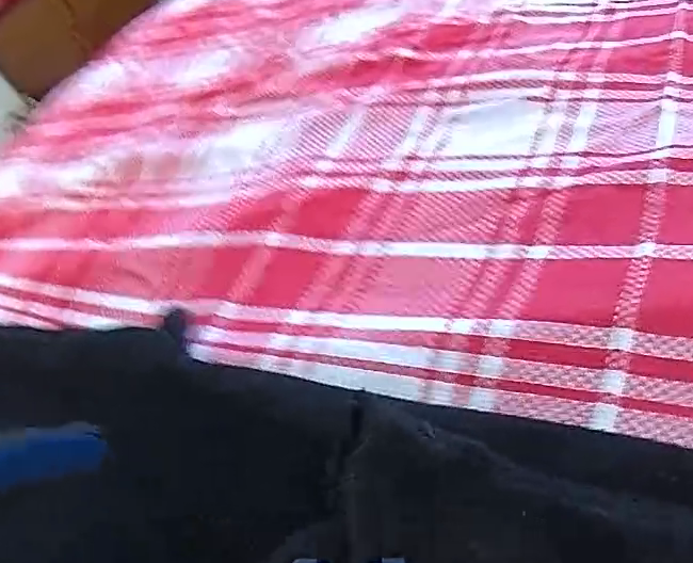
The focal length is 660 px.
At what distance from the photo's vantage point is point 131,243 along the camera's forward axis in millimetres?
373

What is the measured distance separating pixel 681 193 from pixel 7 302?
38.8cm

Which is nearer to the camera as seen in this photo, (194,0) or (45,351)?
(45,351)

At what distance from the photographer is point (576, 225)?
23.1cm

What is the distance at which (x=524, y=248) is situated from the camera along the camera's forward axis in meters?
0.234

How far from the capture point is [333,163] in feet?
1.096

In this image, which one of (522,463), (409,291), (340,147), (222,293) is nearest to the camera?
(522,463)

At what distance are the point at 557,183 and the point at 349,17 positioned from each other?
304 millimetres

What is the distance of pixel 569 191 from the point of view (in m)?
0.246

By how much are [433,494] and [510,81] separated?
23.3 cm

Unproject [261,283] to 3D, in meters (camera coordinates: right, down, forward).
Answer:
(-0.036, 0.000, 0.287)

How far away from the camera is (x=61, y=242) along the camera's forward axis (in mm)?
425

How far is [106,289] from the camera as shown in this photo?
0.348 meters

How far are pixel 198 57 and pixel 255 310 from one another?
0.401m

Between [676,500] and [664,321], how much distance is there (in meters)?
0.062

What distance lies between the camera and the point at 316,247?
0.289m

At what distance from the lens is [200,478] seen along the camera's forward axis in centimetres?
21.2

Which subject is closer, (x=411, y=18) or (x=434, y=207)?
(x=434, y=207)

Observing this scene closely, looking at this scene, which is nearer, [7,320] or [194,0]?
[7,320]

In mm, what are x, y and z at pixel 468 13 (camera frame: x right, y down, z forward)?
(78, -178, 409)

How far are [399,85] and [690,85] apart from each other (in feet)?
0.531

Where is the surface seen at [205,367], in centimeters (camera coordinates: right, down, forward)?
(-5.2, 3.1, 24.0)

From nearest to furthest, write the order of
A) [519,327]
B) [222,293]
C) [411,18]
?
[519,327] < [222,293] < [411,18]
